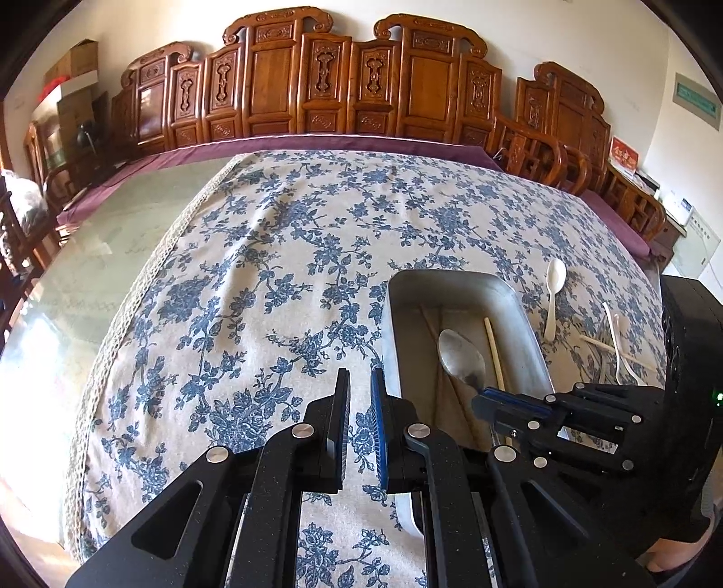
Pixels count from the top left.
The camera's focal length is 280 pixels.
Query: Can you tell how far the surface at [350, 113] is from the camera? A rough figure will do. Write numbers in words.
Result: Forty inches
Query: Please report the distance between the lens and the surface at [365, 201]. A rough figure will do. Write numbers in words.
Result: Sixteen inches
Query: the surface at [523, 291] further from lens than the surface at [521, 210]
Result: No
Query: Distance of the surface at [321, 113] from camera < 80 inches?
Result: Yes
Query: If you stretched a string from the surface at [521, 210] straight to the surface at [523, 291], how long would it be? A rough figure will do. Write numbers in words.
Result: Ten inches
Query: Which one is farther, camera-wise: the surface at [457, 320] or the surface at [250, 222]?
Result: The surface at [250, 222]
